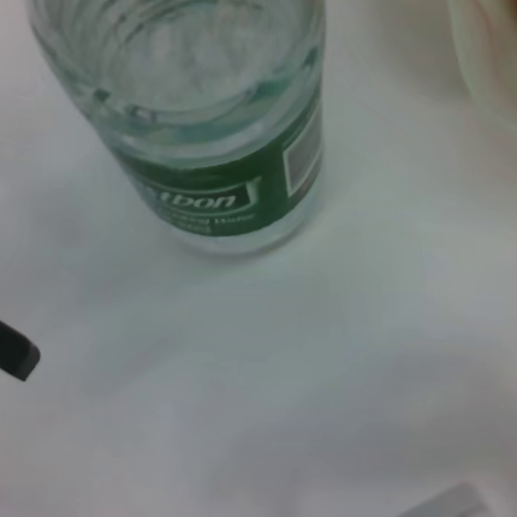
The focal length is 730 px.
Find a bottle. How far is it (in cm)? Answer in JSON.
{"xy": [206, 119], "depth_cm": 14.4}
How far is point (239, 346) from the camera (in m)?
0.229
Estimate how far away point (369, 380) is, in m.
0.224
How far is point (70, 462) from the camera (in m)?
0.222
